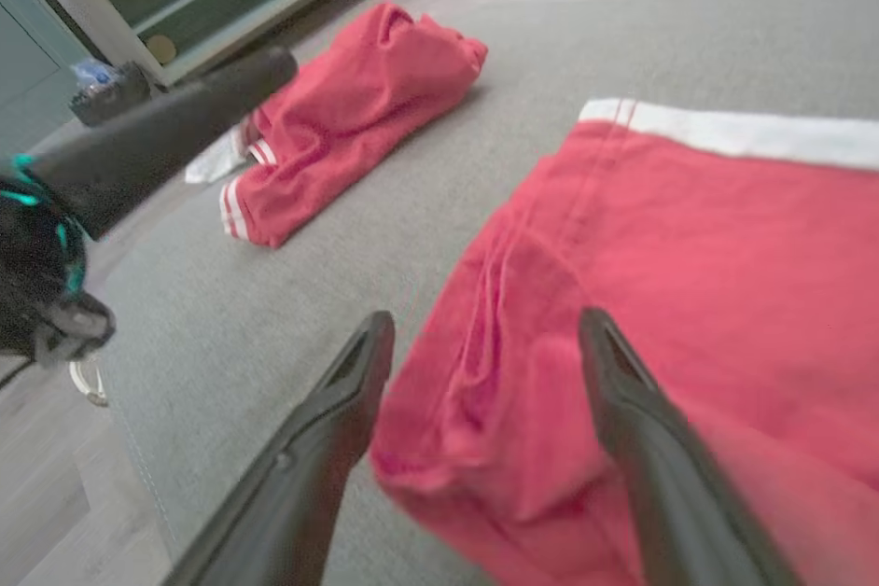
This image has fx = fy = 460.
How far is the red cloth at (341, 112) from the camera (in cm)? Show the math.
Real size ~ 17.4 cm
Opposite edges: (222, 208), (447, 29)
Size in pixels = sqrt((447 - 222)**2 + (208 - 29)**2) = 288 px
Distance = focal length * real size / size in pixels = 460 * 17.4 / 288 = 27.8 cm
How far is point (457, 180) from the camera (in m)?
0.251
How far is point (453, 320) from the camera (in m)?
0.134
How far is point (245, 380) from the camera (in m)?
0.226
